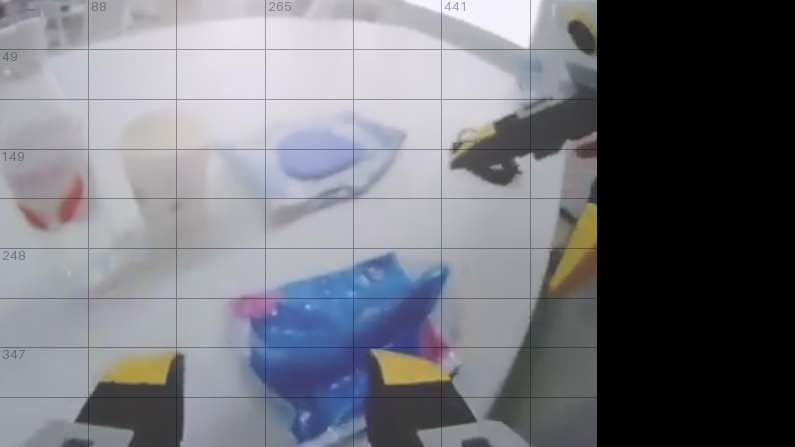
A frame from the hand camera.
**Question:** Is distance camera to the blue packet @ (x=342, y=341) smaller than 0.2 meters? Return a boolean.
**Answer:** True

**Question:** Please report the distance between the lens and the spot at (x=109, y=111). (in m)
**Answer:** 0.38 meters.

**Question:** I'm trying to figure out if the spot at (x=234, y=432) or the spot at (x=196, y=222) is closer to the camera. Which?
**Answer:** The spot at (x=234, y=432).

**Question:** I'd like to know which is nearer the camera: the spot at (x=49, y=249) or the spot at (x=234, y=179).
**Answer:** The spot at (x=49, y=249).

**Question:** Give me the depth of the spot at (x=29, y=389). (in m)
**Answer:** 0.12 meters.

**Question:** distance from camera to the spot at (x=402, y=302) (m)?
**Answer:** 0.18 meters.

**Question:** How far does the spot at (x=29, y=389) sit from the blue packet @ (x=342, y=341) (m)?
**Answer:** 0.19 meters.

